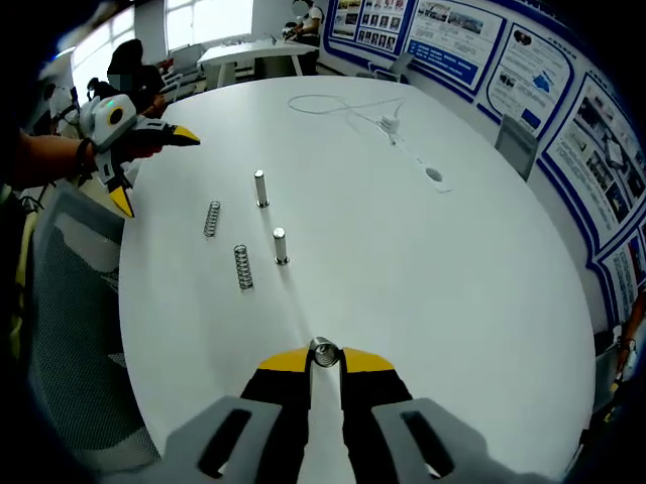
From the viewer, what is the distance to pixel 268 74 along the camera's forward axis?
1.921 m

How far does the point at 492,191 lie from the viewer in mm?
414

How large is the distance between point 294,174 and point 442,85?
236.4 cm

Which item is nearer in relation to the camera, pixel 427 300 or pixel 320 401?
pixel 320 401

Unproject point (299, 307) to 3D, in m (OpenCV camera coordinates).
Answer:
(-0.030, 0.064, 0.225)

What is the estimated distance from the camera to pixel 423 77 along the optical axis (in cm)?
164.1

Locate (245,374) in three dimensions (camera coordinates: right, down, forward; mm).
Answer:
(-83, 130, 180)

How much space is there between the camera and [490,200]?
0.389 m

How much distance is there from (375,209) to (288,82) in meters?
0.644

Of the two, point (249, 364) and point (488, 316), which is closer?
point (249, 364)

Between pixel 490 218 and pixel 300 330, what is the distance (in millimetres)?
430

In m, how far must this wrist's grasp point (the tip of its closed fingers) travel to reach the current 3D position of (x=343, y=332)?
0.097

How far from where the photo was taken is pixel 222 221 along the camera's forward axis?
26.6 cm

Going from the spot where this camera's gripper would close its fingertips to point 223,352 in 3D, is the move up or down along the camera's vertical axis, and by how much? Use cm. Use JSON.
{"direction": "down", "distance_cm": 4.9}

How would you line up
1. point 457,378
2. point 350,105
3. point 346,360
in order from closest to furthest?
point 346,360 → point 457,378 → point 350,105

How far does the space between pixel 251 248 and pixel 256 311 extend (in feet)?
0.259

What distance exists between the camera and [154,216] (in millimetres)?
255

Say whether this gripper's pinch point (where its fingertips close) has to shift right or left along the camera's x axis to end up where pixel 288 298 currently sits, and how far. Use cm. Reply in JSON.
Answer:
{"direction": "left", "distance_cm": 4.6}

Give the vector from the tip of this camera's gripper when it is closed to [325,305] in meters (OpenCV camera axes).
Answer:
(-0.005, 0.001, 0.105)

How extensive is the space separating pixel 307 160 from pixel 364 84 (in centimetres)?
63.8

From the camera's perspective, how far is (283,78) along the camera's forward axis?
2.020 feet

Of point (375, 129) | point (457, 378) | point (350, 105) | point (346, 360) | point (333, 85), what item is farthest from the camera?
point (333, 85)

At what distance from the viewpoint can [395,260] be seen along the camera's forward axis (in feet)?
0.886

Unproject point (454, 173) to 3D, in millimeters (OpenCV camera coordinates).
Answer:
(297, -173, 408)

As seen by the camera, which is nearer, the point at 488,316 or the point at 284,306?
the point at 284,306

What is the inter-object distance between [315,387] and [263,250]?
169mm

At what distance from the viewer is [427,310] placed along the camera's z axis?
24.0 centimetres
